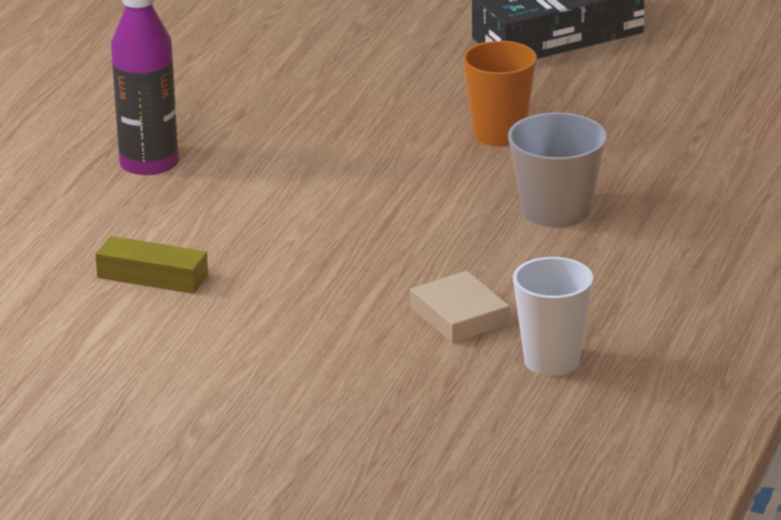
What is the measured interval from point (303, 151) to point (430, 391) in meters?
0.451

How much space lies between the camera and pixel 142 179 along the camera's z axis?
297.0cm

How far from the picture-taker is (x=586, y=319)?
8.677 feet

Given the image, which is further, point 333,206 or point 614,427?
point 333,206

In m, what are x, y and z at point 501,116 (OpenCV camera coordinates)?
(0.108, -0.139, 2.993)

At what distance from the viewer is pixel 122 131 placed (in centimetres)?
296.5

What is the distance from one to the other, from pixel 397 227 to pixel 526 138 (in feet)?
0.486

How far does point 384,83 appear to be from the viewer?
10.291ft

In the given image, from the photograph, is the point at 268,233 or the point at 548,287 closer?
the point at 548,287

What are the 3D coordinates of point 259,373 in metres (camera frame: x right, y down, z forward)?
(-0.113, 0.098, 2.667)

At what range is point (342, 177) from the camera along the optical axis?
116.81 inches

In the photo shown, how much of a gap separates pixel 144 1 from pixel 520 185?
0.394m

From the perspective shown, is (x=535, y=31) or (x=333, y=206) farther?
(x=535, y=31)

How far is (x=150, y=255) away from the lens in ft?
9.168

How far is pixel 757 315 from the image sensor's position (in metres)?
2.734

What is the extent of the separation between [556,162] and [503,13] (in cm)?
37.2

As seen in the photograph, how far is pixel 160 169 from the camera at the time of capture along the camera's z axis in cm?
297.8
